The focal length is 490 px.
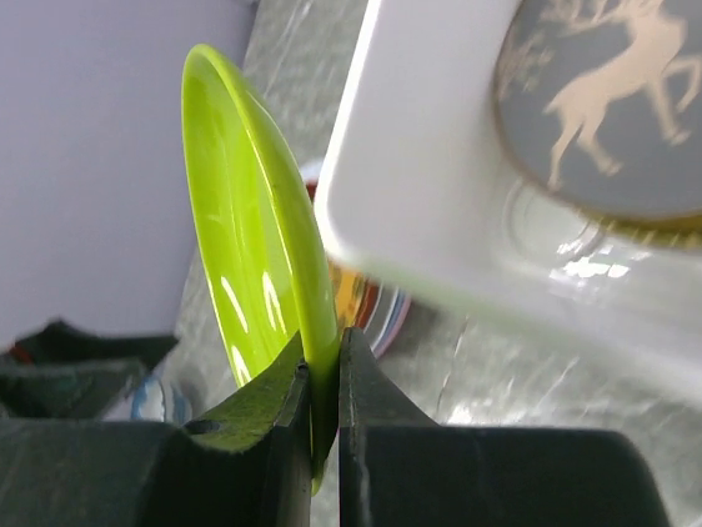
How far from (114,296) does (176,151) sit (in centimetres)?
24.2

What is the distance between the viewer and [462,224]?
351mm

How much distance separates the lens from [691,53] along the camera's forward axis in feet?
0.836

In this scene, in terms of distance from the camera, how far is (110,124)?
2.262 ft

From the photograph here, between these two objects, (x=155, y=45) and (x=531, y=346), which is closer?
(x=531, y=346)

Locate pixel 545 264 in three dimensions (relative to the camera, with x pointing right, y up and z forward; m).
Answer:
(0.132, 0.000, 0.334)

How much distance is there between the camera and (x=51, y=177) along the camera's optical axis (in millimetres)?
657

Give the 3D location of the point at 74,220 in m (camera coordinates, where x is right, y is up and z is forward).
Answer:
(-0.390, 0.061, 0.685)

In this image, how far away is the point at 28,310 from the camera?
2.206 ft

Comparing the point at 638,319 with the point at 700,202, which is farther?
the point at 638,319

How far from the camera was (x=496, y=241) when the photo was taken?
35.9cm

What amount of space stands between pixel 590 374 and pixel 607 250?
8.3 cm

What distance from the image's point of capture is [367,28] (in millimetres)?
280

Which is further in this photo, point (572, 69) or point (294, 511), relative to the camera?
point (572, 69)

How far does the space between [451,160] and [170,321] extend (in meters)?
0.623

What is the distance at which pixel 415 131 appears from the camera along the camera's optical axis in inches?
12.09

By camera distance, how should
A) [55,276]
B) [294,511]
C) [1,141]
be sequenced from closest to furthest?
[294,511], [1,141], [55,276]

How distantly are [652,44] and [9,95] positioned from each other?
2.263 ft

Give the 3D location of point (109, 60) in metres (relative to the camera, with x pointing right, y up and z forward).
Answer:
(-0.331, 0.278, 0.671)

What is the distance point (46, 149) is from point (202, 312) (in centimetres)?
30.1

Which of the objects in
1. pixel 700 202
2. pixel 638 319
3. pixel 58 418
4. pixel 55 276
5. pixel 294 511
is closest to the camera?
pixel 294 511

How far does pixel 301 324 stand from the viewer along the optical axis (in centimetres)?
10.9

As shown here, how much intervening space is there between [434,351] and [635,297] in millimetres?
168
